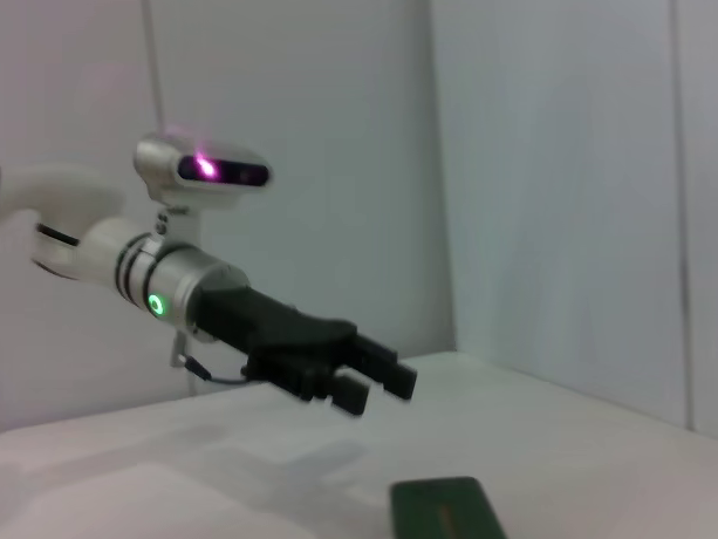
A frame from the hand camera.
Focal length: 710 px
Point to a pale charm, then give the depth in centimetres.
Not in the image
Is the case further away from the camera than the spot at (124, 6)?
Nope
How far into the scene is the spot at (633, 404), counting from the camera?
Roughly 73.6 centimetres
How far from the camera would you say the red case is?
Not visible
